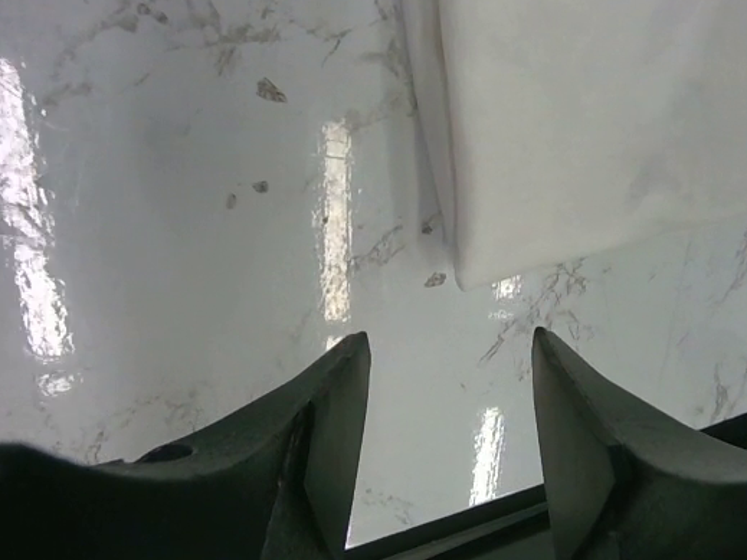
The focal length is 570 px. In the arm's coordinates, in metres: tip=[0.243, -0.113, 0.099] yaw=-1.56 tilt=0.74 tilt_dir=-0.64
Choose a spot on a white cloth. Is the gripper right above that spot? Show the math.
White cloth: at (623, 82)
Where the gripper would land: (338, 254)
Error right in the image ~ 0.124 m
Error up in the image ~ 0.066 m
Image right, in the arm's axes = (cos(yaw), sin(yaw)) = (cos(-1.56), sin(-1.56)) = (0.011, -1.000)
Image up, in the arm's axes = (-sin(yaw), cos(yaw)) = (1.000, 0.011)
Move = error right * image right + error up * image up = 0.124 * (0.011, -1.000) + 0.066 * (1.000, 0.011) = (0.067, -0.123) m
Goal = tip + move = (0.243, -0.113) + (0.067, -0.123) = (0.310, -0.236) m
Distance to move = sqrt(0.067**2 + (-0.123)**2) = 0.140 m
Lined up (within 0.02 m)? 0.140 >= 0.02, so no
